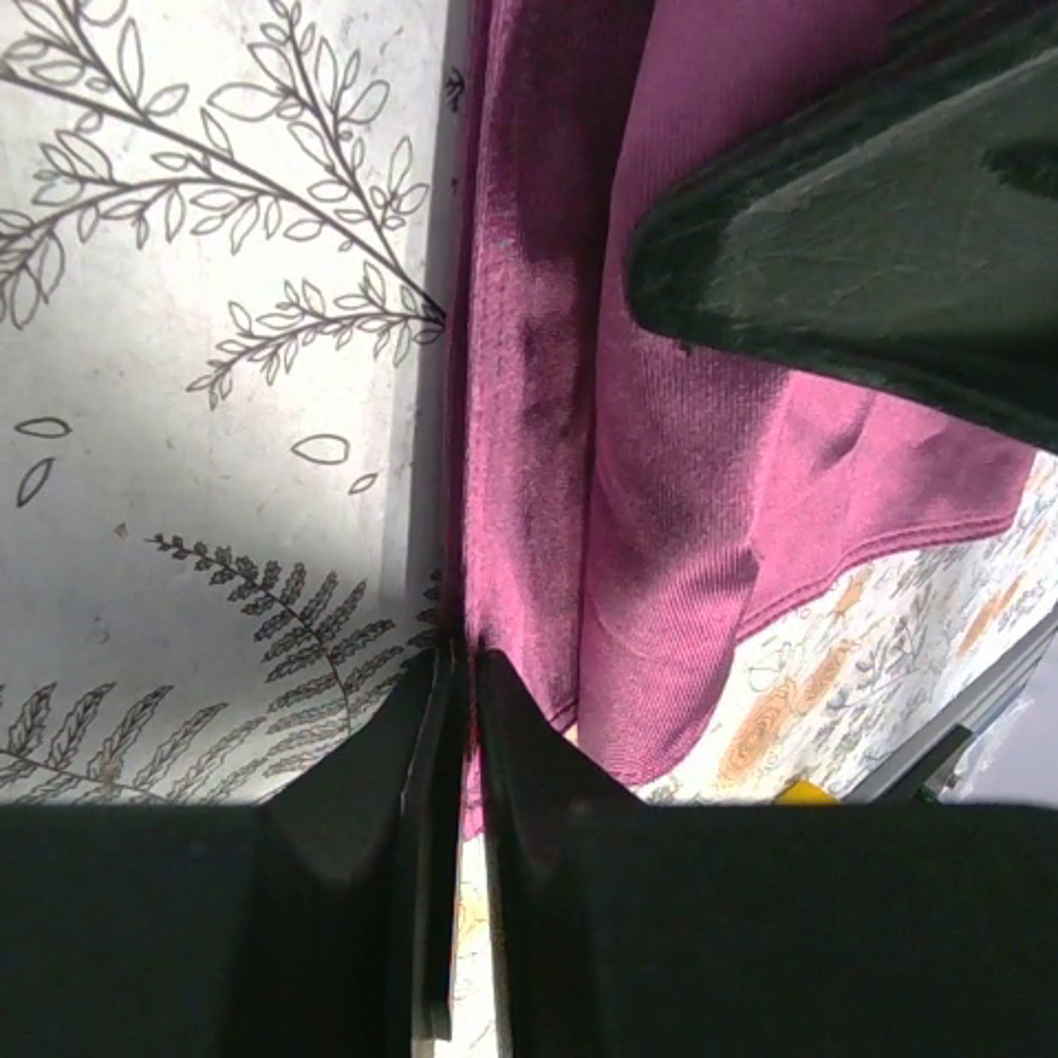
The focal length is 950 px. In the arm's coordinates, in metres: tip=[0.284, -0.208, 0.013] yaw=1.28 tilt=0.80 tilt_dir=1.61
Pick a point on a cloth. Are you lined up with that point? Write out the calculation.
Cloth: at (688, 474)
Where the gripper would land if it went straight down: (445, 646)
Offset right in the picture: about 0.019 m
Offset up in the picture: about 0.036 m
Picture right, in the arm's axes = (cos(yaw), sin(yaw)) = (cos(1.28), sin(1.28)) = (0.287, 0.958)
Picture up, in the arm's axes = (-sin(yaw), cos(yaw)) = (-0.958, 0.287)
Move = offset right * picture right + offset up * picture up = 0.019 * (0.287, 0.958) + 0.036 * (-0.958, 0.287) = (-0.029, 0.029) m
Target = tip + move = (0.284, -0.208) + (-0.029, 0.029) = (0.255, -0.179) m
Distance to move = sqrt((-0.029)^2 + 0.029^2) = 0.041 m
Lined up (within 0.02 m)? 0.041 >= 0.02, so no
